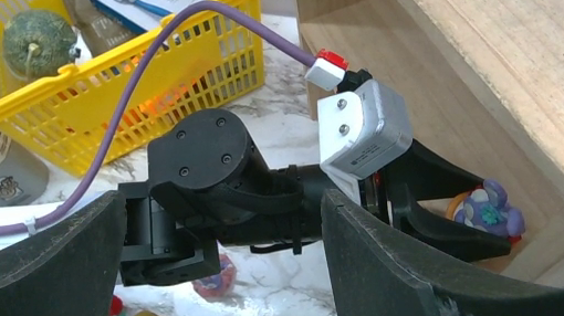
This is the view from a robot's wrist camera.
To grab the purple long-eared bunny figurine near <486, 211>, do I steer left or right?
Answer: right
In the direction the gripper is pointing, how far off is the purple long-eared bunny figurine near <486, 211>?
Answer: 7.7 centimeters
